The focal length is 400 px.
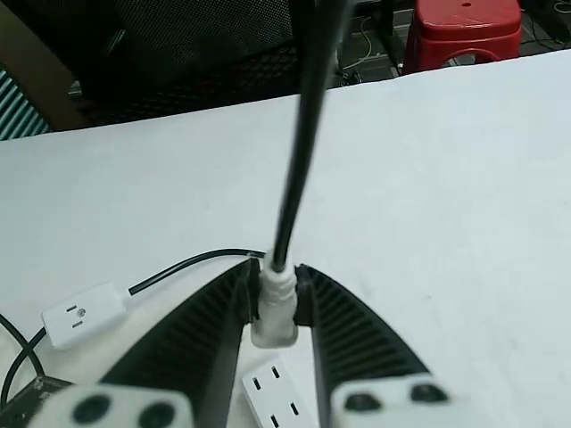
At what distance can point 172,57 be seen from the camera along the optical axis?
613mm

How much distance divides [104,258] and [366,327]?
0.965 feet

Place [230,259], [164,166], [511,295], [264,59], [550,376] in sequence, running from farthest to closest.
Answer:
[264,59] → [164,166] → [230,259] → [511,295] → [550,376]

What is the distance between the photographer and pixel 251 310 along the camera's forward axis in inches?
4.94

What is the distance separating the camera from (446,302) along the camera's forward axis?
267mm

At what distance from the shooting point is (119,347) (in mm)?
282

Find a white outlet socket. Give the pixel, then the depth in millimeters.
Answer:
[273,398], 225 millimeters

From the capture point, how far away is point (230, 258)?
316 millimetres

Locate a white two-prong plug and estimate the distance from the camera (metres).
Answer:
[273,315], 0.125 metres

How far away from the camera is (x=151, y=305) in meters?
0.300

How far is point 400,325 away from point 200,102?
1.708 ft

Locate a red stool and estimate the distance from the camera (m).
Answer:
(464, 22), 0.727 m

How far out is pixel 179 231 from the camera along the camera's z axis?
1.119ft

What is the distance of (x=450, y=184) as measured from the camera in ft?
1.084

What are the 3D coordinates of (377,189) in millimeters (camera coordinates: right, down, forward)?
(69, -21, 338)

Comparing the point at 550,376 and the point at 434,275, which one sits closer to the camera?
the point at 550,376

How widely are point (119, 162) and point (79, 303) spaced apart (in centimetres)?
16.5

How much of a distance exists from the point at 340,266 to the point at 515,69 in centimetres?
29.3

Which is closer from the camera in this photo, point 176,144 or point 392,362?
point 392,362

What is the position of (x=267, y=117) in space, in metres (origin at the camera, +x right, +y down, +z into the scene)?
(-0.030, -0.103, 0.425)
